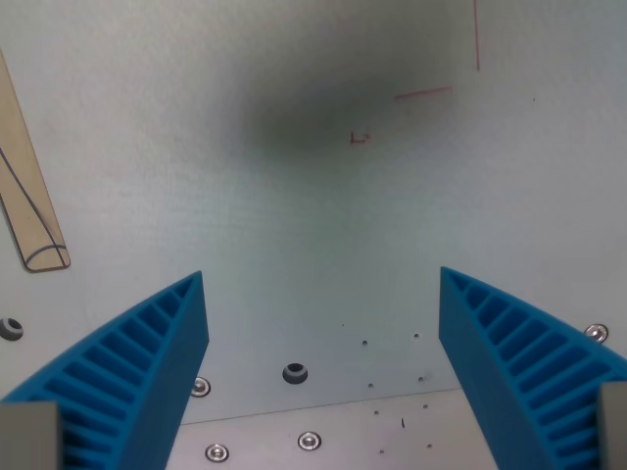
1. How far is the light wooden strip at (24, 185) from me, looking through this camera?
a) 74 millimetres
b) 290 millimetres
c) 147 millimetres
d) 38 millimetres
b)
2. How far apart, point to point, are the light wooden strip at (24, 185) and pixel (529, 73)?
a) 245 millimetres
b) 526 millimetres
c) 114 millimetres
a)
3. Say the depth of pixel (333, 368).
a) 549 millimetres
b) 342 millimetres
b)
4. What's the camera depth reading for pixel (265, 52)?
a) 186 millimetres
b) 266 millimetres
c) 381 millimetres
b)
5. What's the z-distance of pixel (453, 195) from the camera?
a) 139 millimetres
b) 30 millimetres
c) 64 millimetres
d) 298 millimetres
d)
